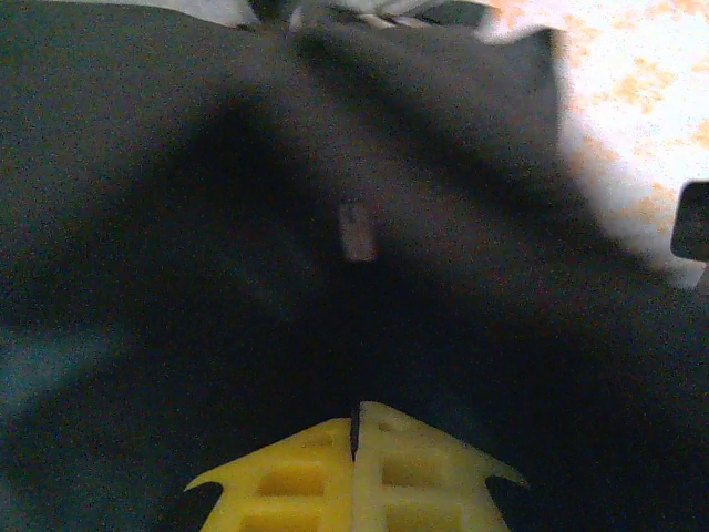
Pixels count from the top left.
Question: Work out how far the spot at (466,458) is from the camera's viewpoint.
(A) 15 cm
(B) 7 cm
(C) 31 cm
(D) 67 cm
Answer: (B) 7 cm

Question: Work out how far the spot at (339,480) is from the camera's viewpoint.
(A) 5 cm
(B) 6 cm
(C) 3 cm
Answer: (B) 6 cm

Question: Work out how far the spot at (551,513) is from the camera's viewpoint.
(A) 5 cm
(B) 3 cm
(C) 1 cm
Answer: (A) 5 cm

